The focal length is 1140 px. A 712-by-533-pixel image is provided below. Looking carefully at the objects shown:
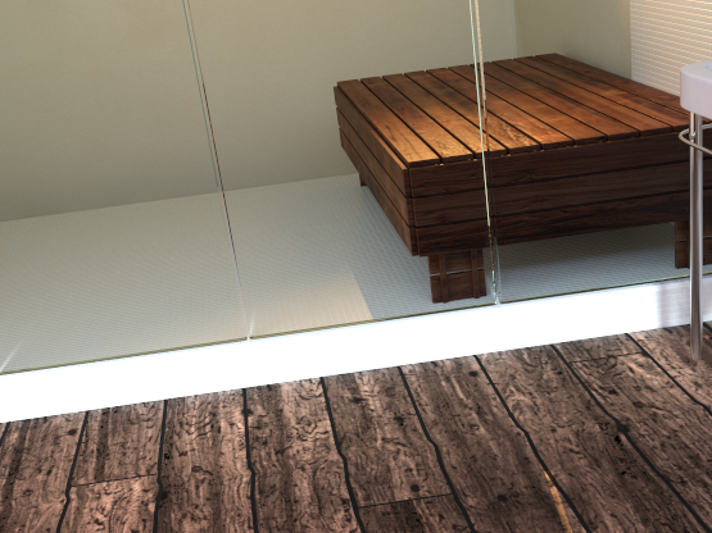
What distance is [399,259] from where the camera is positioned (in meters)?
3.02

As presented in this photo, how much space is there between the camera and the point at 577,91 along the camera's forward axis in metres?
2.93

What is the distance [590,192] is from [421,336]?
584mm

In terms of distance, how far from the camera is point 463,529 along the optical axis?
88.6 inches

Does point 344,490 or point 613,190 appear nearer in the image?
point 344,490

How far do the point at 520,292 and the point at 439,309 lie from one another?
224mm

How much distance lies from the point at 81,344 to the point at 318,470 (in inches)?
32.2

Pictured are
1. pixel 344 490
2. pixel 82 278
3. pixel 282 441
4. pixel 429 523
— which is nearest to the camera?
pixel 429 523

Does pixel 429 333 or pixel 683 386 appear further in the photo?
pixel 429 333

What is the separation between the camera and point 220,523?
7.80 feet

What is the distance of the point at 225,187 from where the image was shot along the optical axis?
290 centimetres

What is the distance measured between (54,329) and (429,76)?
1.17 meters

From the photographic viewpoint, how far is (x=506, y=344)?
10.2 feet

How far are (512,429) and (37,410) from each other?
127 centimetres

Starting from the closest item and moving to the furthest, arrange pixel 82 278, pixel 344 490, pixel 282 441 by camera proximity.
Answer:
pixel 344 490 < pixel 282 441 < pixel 82 278

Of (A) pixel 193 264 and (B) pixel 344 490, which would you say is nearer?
(B) pixel 344 490

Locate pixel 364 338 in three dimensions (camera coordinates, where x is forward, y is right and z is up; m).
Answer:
(3.06, 0.02, -0.20)

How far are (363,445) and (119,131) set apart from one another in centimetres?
98

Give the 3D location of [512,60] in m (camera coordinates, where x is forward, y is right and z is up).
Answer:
(2.89, 0.39, 0.51)

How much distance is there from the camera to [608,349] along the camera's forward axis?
306 cm

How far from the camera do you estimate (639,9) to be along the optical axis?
2892 millimetres

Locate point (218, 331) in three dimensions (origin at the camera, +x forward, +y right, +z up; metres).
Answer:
(3.03, -0.37, -0.17)

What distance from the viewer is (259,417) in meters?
2.87
